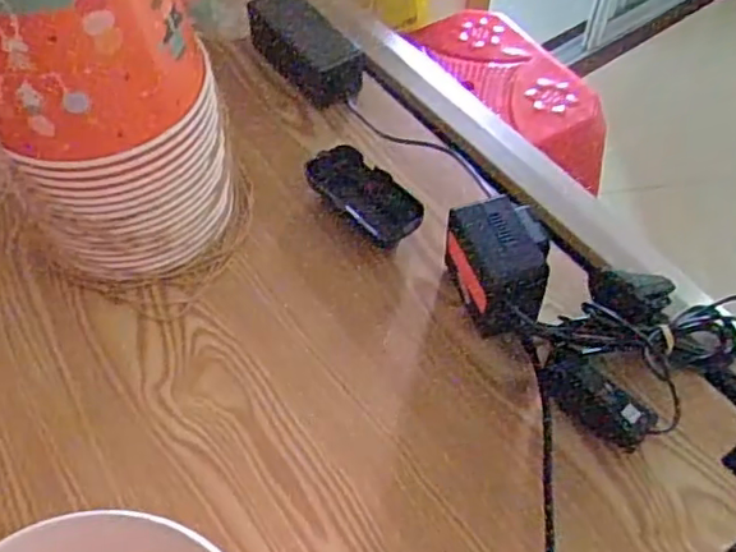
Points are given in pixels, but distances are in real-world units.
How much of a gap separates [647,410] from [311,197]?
0.31 metres

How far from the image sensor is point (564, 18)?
78.57 inches

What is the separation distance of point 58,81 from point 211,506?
28.1 cm

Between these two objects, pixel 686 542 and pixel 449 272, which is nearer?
pixel 686 542

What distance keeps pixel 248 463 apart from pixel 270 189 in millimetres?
243

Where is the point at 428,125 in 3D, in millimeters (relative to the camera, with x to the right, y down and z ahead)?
(57, -142, 712)

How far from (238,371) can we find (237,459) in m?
0.07

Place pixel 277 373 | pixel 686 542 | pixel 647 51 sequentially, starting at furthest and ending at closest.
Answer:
pixel 647 51, pixel 277 373, pixel 686 542

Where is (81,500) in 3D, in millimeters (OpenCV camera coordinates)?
(-186, 145, 489)

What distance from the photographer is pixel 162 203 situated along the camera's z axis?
54.8 cm

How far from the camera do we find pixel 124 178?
0.52m

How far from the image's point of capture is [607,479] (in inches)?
19.41

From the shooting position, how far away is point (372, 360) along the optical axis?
55.5 cm

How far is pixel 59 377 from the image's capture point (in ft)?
1.78

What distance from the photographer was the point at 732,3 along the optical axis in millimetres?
2425

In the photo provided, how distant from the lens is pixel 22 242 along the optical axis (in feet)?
1.96

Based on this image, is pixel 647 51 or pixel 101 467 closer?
pixel 101 467

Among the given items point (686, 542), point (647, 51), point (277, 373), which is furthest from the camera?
point (647, 51)

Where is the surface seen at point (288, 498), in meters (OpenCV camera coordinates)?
(-0.052, 0.145, 0.492)

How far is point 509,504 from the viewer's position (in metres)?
0.49

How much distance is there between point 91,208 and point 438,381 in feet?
0.90

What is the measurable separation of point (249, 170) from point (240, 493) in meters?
0.28

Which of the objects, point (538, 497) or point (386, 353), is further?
point (386, 353)
